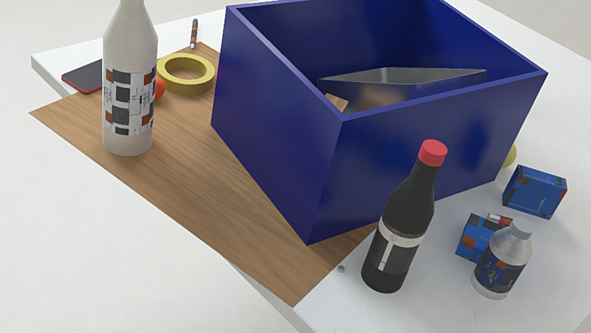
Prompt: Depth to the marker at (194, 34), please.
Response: 1.300 m.

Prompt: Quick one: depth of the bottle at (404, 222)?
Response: 0.802 m.

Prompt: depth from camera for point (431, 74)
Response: 1.138 m.

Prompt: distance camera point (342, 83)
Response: 1.068 m.

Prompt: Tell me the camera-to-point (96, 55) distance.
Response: 1.197 m.

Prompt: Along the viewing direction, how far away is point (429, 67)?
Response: 1.186 m.

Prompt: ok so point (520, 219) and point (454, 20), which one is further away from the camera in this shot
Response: Point (454, 20).

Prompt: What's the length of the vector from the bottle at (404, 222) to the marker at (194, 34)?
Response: 0.687 m.

